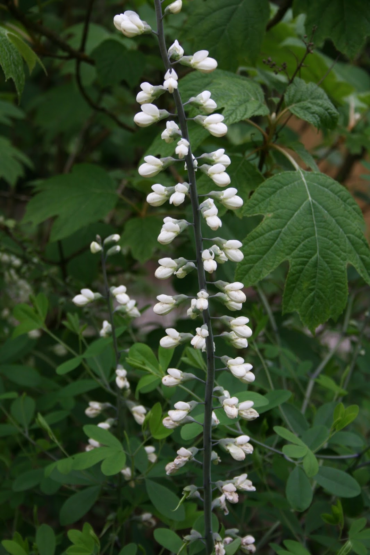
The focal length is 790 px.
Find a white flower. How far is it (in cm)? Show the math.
Position in the image: (130, 24)
Endpoints: (113, 18), (150, 30)
Span in the image = sqrt((150 - 113)**2 + (30 - 18)**2) = 39 px
Real span ~ 2.4 cm
Distance from the camera = focal length * real span / span in the image = 790 * 2.4 / 39 = 48.6 cm
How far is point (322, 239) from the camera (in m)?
0.627
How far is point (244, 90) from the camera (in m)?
0.653
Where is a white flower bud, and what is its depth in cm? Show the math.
Position in the image: (200, 61)
Endpoints: (182, 58), (217, 65)
Span in the image = sqrt((217 - 182)**2 + (65 - 58)**2) = 36 px
Real span ~ 2.3 cm
Distance from the camera = focal length * real span / span in the image = 790 * 2.3 / 36 = 50.5 cm
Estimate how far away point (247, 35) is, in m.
0.723
